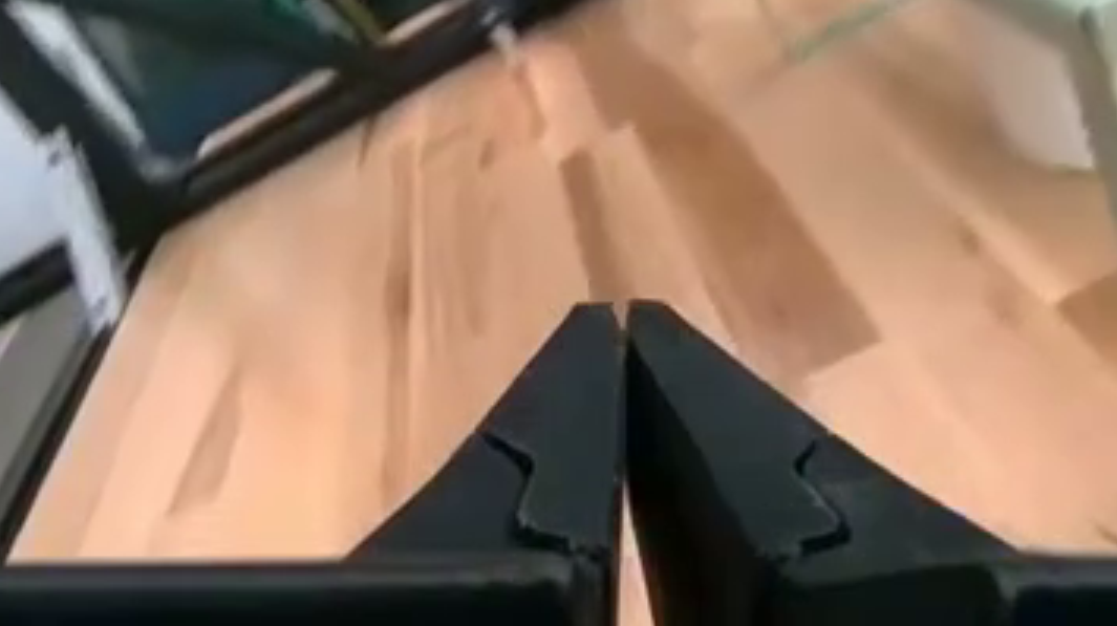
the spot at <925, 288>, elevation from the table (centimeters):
0.0
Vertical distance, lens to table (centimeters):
23.0
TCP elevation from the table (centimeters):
16.5
